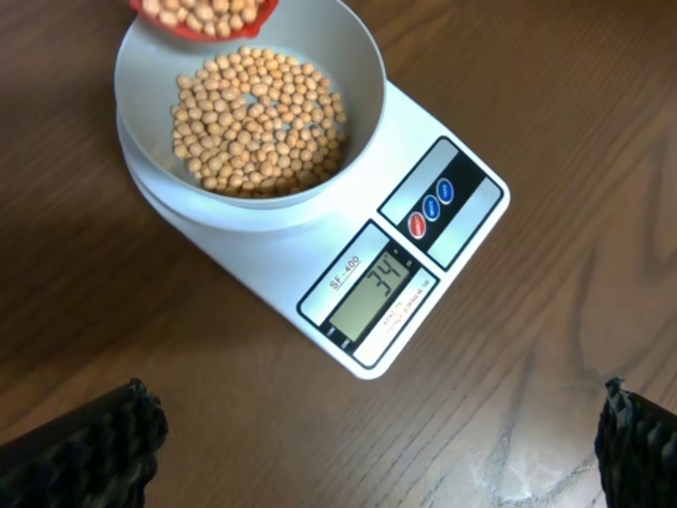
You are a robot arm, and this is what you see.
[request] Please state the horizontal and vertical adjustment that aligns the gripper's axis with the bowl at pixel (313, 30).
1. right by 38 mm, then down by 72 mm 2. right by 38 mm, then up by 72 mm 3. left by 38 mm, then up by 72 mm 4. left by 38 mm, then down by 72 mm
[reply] 3.
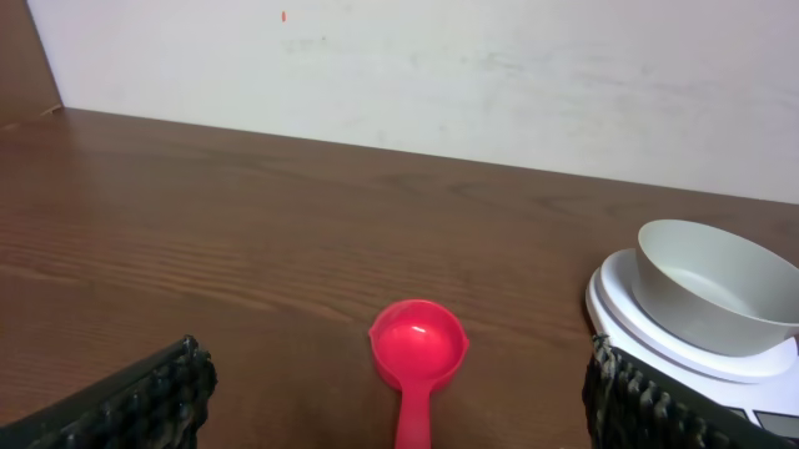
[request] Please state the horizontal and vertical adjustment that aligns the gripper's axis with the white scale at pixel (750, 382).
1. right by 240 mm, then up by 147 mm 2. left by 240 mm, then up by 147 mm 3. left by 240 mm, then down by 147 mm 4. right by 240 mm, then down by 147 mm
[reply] 4.
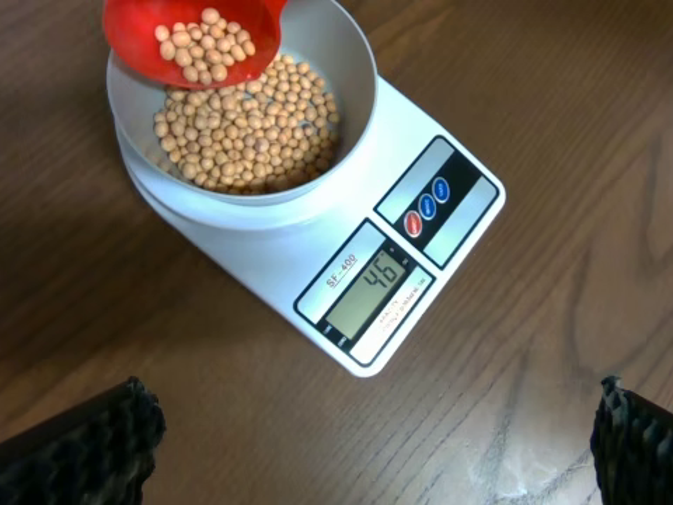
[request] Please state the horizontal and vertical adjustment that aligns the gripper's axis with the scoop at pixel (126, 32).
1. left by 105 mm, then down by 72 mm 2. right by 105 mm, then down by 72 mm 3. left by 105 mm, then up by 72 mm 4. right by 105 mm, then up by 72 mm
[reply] 3.
